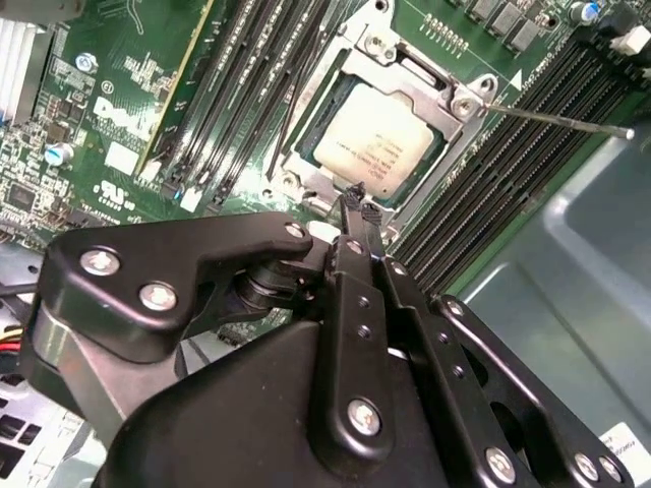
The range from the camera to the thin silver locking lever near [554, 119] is 0.13 m.
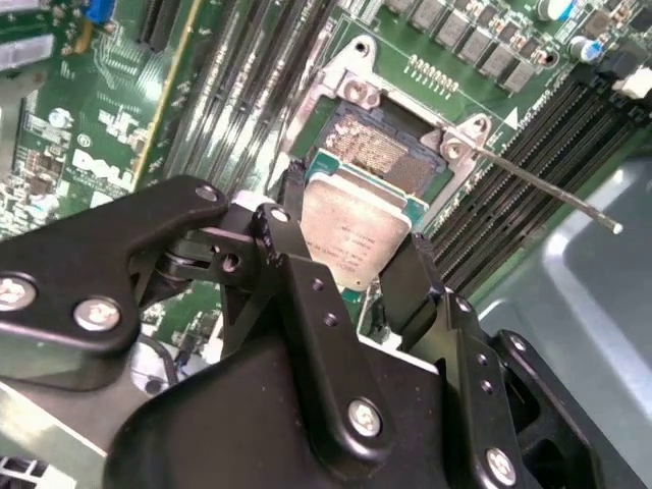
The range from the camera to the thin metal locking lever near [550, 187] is 0.12 m.
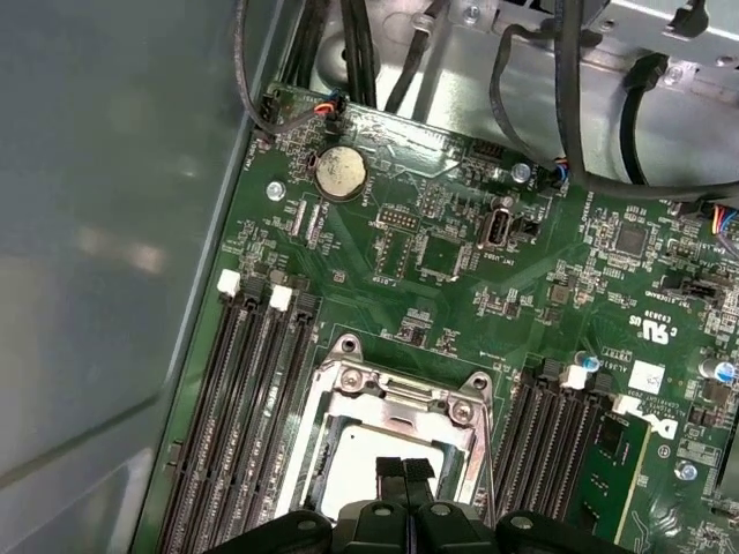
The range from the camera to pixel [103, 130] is 0.10 m.
